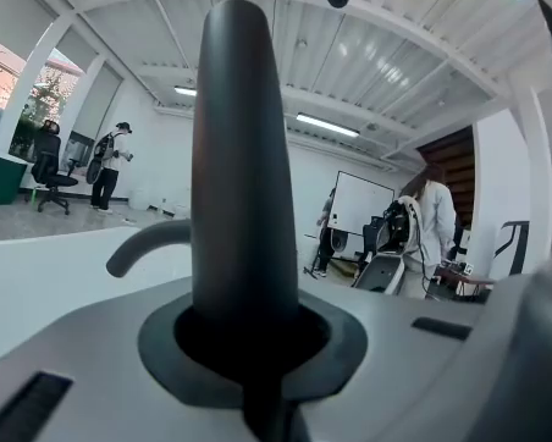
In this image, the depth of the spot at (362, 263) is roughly 2.8 m.
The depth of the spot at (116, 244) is 0.7 m.
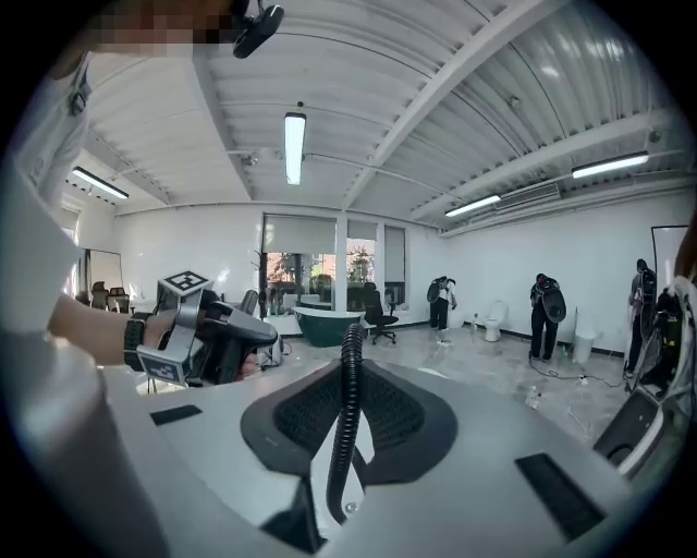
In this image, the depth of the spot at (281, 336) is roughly 3.1 m.
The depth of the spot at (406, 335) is 3.4 m.
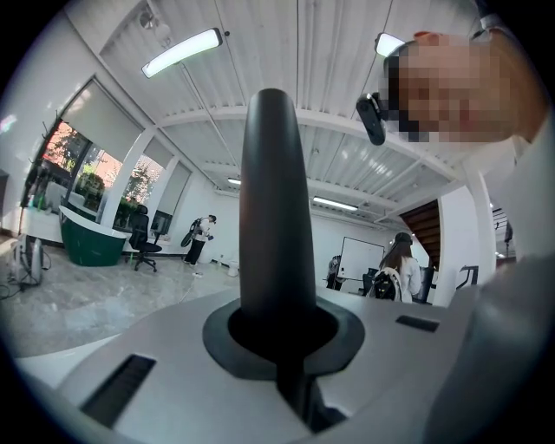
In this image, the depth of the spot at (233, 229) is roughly 4.4 m.
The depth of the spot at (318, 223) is 4.3 m.
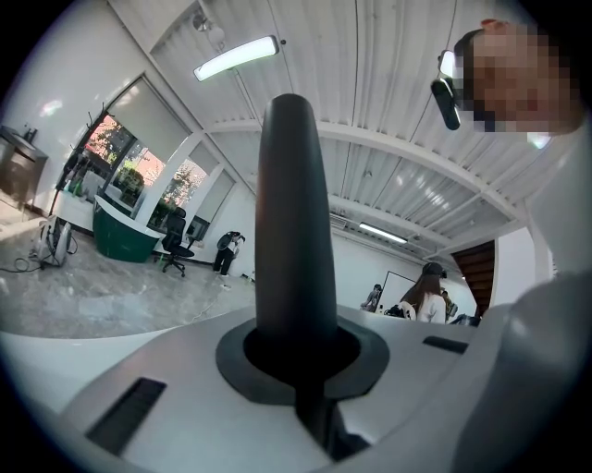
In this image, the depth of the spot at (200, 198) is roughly 2.9 m.
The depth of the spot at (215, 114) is 1.9 m.
